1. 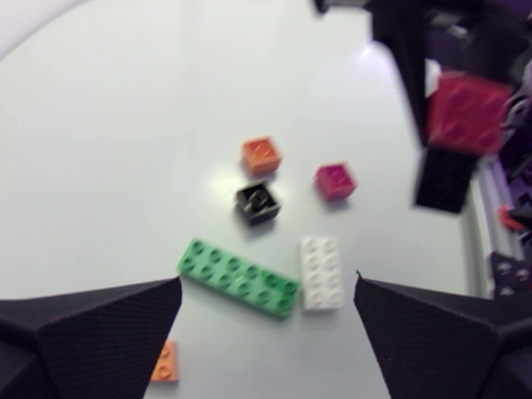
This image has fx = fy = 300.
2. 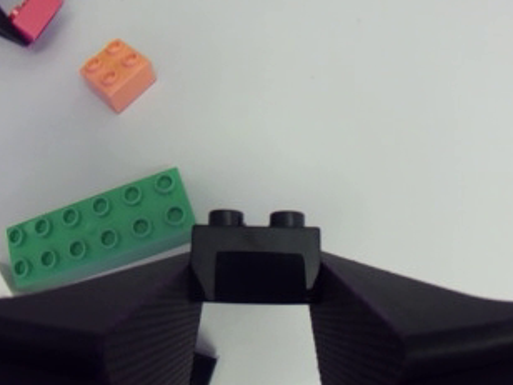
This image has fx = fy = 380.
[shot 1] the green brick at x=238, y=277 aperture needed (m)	0.033
